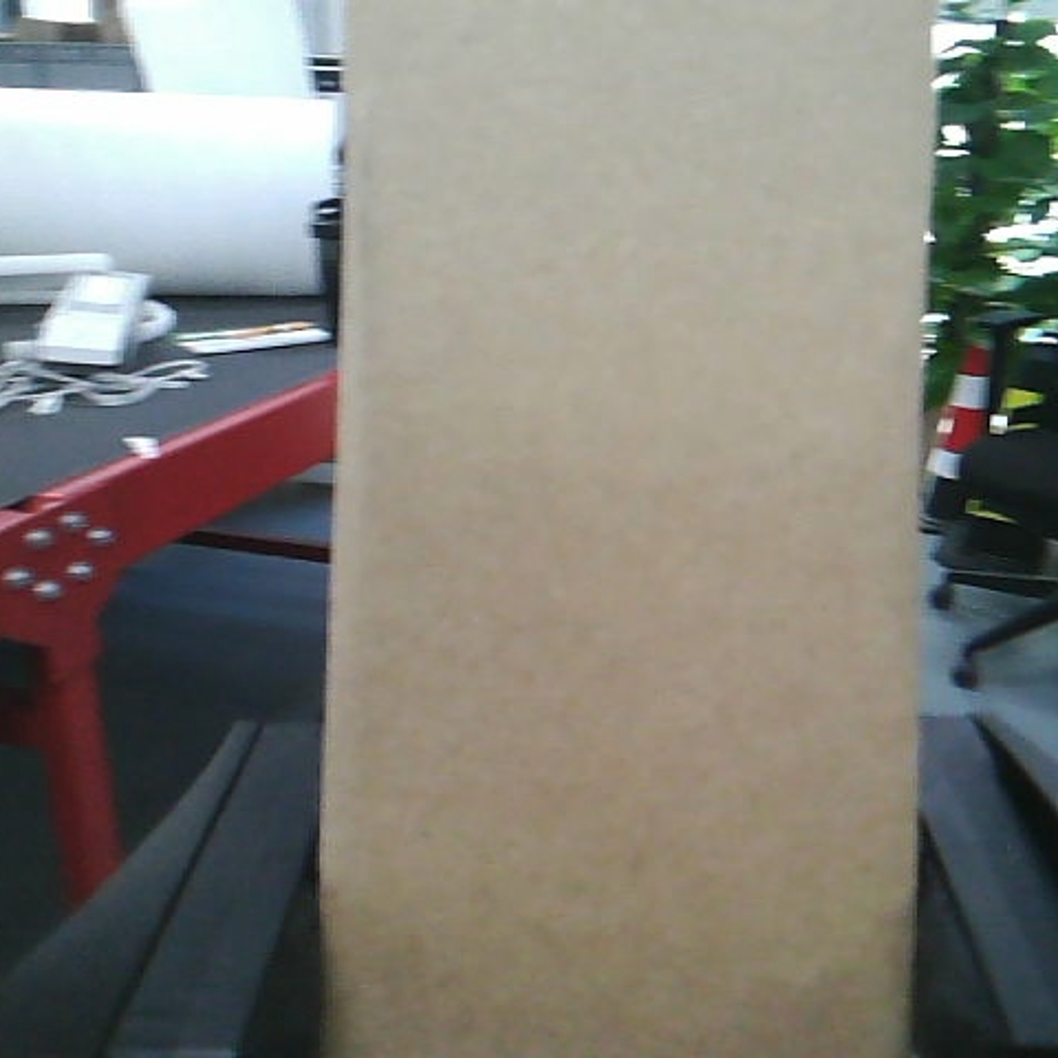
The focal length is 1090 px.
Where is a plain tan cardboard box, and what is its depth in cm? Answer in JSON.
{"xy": [618, 814], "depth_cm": 8.6}
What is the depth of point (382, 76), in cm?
8.6
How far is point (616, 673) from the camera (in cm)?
8.6
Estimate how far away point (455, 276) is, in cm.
8.6
